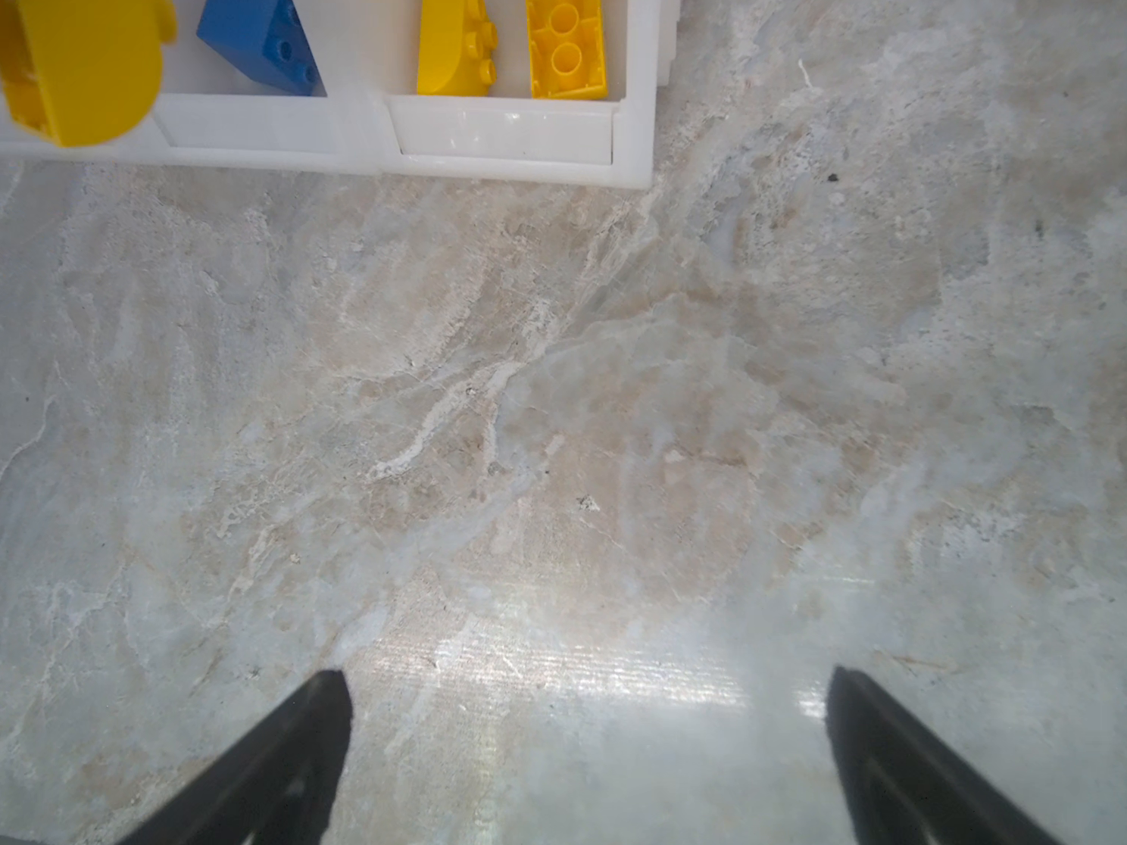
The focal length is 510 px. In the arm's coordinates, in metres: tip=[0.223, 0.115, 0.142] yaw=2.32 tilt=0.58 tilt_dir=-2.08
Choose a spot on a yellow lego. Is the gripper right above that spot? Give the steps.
Yellow lego: at (457, 35)
Going straight down, the gripper lands at: (645, 555)
Gap right in the image ≈ -0.070 m
Gap up in the image ≈ 0.204 m
Image right, in the arm's axes = (cos(yaw), sin(yaw)) = (cos(2.32), sin(2.32)) = (-0.681, 0.732)
Image up, in the arm's axes = (-sin(yaw), cos(yaw)) = (-0.732, -0.681)
Move = gap right * image right + gap up * image up = -0.070 * (-0.681, 0.732) + 0.204 * (-0.732, -0.681) = (-0.102, -0.190) m
New position = tip + move = (0.223, 0.115) + (-0.102, -0.190) = (0.121, -0.075) m
Length of the move = sqrt((-0.102)^2 + (-0.190)^2) = 0.216 m
Lined up (within 0.02 m)? 0.216 >= 0.02, so no
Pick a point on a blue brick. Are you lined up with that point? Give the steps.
Blue brick: at (251, 28)
Going straight down, the gripper lands at: (645, 555)
Gap right in the image ≈ -0.170 m
Gap up in the image ≈ 0.224 m
Image right, in the arm's axes = (cos(yaw), sin(yaw)) = (cos(2.32), sin(2.32)) = (-0.681, 0.732)
Image up, in the arm's axes = (-sin(yaw), cos(yaw)) = (-0.732, -0.681)
Move = gap right * image right + gap up * image up = -0.170 * (-0.681, 0.732) + 0.224 * (-0.732, -0.681) = (-0.048, -0.277) m
New position = tip + move = (0.223, 0.115) + (-0.048, -0.277) = (0.175, -0.162) m
Length of the move = sqrt((-0.048)^2 + (-0.277)^2) = 0.281 m
Lined up (within 0.02 m)? 0.281 >= 0.02, so no
